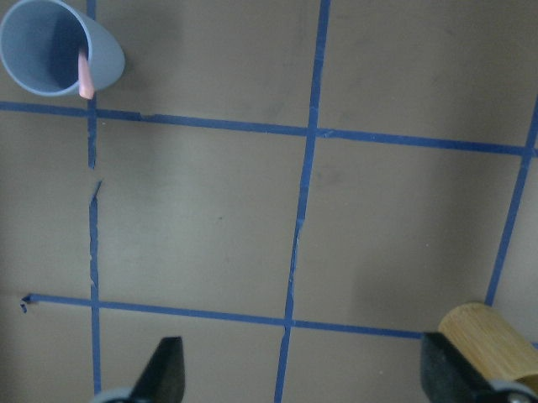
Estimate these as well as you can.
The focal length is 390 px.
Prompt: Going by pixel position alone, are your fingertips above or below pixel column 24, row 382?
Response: above

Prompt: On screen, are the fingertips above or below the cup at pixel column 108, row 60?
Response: below

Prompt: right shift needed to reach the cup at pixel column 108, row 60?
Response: nope

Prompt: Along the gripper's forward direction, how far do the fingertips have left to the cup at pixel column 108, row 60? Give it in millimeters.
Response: roughly 222 millimeters

